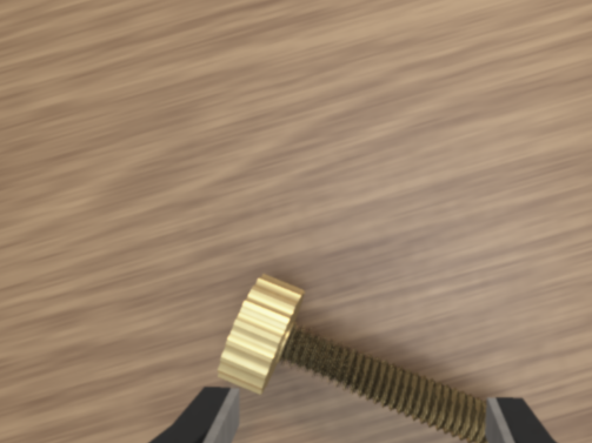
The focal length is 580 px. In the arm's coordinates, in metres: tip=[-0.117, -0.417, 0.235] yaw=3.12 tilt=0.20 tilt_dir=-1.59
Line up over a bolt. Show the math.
Bolt: at (363, 374)
Spot straight below the gripper: (365, 319)
Gap right in the image ≈ -0.001 m
Gap up in the image ≈ -0.018 m
Image right, in the arm's axes = (cos(yaw), sin(yaw)) = (cos(3.12), sin(3.12)) = (-1.000, 0.022)
Image up, in the arm's axes = (-sin(yaw), cos(yaw)) = (-0.022, -1.000)
Move = gap right × image right + gap up × image up = -0.001 × (-1.000, 0.022) + (-0.018) × (-0.022, -1.000) = (0.001, 0.018) m
Goal = tip + move = (-0.117, -0.417) + (0.001, 0.018) = (-0.116, -0.399) m
Distance to move = √(0.001² + 0.018²) = 0.018 m
Lined up before the move (within 0.02 m)? 0.018 < 0.02, so yes
